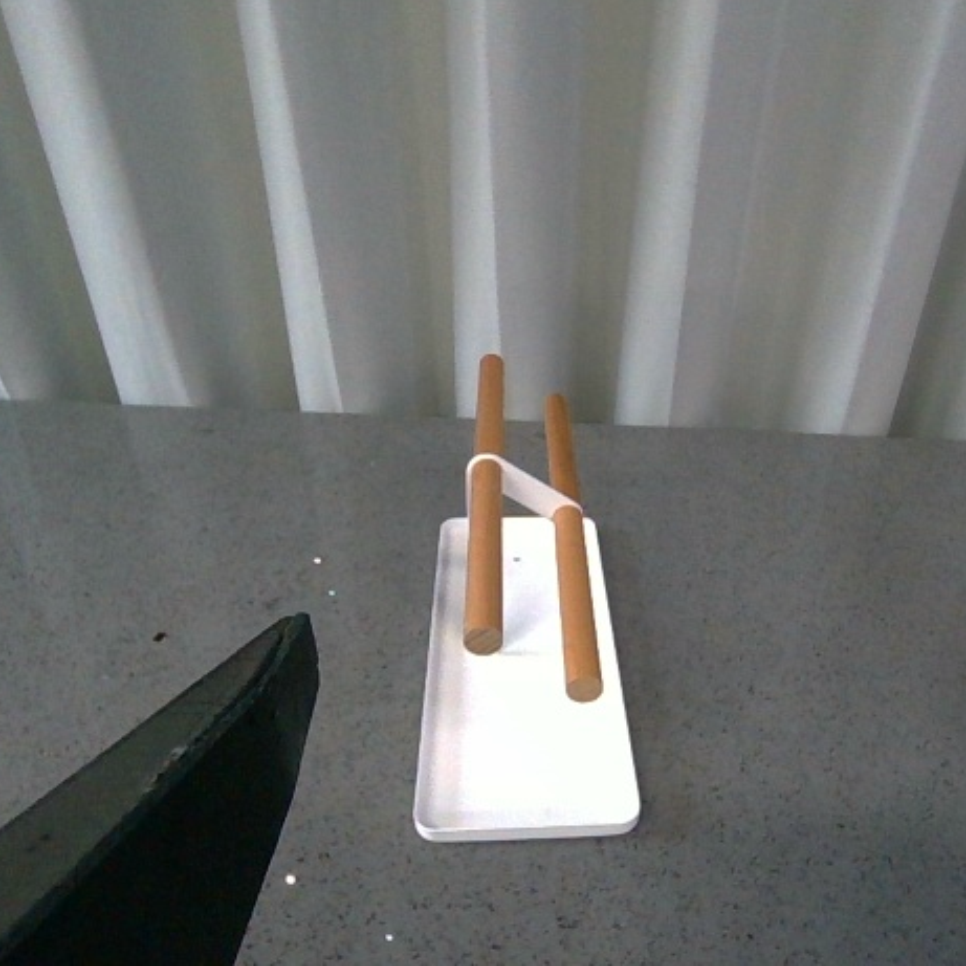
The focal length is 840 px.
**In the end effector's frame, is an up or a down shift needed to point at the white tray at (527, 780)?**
Down

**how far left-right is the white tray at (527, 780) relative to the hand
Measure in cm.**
3.0 cm left

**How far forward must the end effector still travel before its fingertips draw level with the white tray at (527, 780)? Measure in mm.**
Approx. 201 mm

